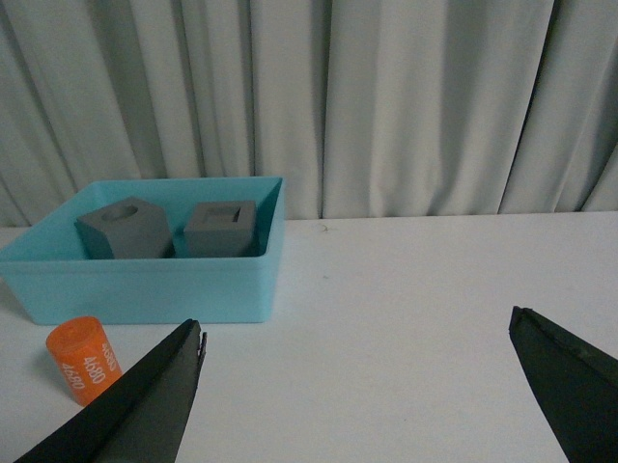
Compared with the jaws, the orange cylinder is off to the left.
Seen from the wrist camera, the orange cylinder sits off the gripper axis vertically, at 0.187 m down.
